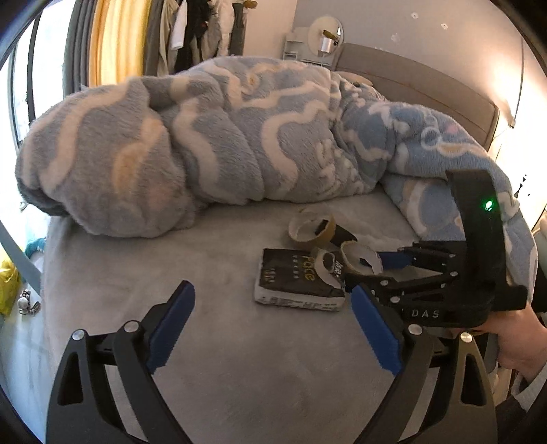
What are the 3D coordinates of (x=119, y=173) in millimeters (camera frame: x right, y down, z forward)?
(-106, -38, 116)

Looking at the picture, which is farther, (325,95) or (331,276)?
(325,95)

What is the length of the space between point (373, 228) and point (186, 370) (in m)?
0.267

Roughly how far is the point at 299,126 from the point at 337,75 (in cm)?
29.8

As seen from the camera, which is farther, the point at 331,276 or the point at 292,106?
the point at 292,106

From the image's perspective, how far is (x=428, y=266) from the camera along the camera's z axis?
16.8cm

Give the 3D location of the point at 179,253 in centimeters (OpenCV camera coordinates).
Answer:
(-8.6, 2.5, 18.1)

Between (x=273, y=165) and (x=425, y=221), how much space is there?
240mm

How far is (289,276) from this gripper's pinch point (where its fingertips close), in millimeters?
35

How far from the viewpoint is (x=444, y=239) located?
0.735 ft

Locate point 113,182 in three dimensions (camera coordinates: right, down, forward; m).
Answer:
(-0.110, -0.031, 0.114)

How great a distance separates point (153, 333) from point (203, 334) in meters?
0.071

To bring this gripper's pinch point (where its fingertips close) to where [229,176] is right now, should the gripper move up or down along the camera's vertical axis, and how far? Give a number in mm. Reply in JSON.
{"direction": "up", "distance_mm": 82}

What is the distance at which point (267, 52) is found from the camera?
173.4cm

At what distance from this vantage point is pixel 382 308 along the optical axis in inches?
3.27

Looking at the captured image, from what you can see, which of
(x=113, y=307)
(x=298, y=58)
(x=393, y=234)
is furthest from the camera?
(x=298, y=58)

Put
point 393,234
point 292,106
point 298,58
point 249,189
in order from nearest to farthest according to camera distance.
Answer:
1. point 249,189
2. point 292,106
3. point 393,234
4. point 298,58

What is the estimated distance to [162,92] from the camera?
0.156m

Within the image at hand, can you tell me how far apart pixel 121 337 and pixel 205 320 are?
0.085m

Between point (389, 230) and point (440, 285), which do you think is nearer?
point (440, 285)

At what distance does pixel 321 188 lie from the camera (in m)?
0.264

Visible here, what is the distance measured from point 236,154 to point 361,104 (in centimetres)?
29.3

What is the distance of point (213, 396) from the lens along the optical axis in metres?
0.094

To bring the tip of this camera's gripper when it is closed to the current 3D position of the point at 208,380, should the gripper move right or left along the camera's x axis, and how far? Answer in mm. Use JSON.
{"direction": "left", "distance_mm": 39}

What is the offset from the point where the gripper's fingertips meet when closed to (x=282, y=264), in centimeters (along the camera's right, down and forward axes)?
(0.9, -0.3, 4.2)

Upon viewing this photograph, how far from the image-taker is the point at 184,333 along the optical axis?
0.407 feet

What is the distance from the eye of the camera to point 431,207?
0.249 metres
